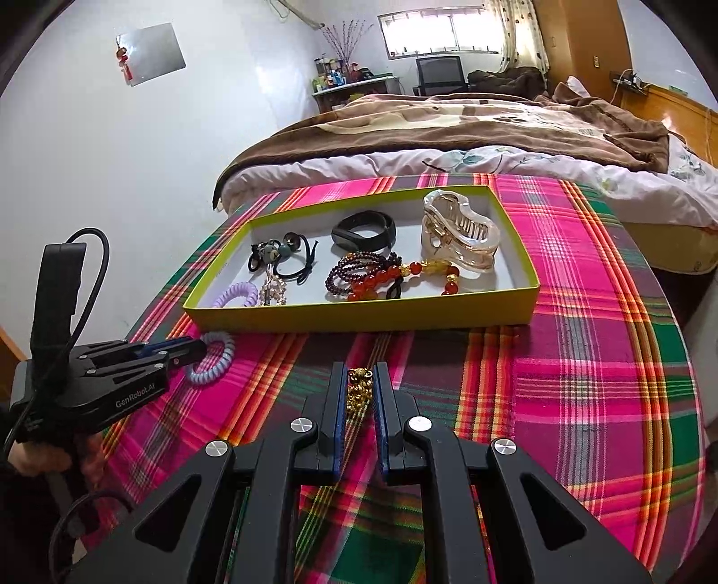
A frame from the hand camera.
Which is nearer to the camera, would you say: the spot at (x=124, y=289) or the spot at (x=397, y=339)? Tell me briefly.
The closer one is the spot at (x=397, y=339).
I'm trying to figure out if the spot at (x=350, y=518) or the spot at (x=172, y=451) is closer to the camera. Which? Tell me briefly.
The spot at (x=350, y=518).
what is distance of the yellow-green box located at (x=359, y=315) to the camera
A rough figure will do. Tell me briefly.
Its depth is about 175 mm.
